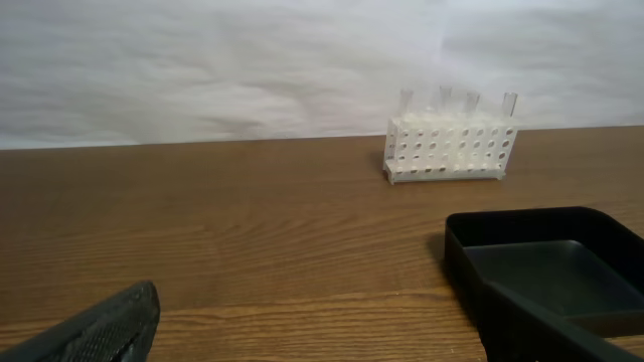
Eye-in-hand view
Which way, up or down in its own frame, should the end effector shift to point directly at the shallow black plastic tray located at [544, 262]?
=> down
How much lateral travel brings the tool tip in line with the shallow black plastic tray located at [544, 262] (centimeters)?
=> 23.2 right
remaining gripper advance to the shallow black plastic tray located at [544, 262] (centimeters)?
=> 21.5
